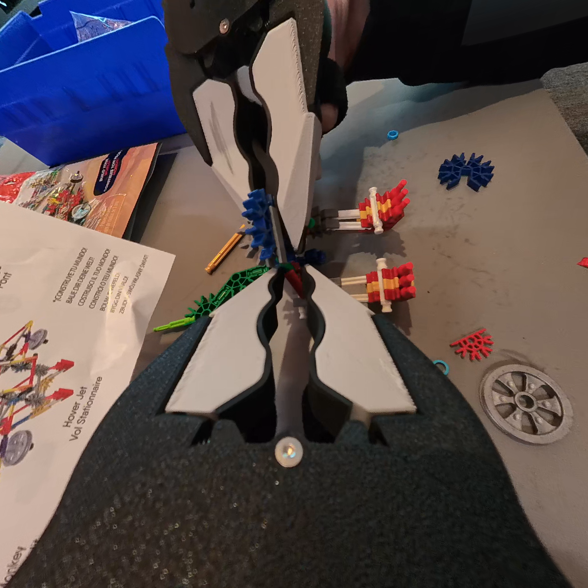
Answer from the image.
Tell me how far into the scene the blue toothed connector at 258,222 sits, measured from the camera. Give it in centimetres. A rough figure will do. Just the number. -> 12
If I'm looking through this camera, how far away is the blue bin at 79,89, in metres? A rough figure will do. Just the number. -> 0.26
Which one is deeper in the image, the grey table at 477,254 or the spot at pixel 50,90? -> spot at pixel 50,90
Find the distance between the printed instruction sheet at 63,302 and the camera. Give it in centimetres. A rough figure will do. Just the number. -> 10
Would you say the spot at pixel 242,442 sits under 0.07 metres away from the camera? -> yep
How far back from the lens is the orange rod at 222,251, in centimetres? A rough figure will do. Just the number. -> 22
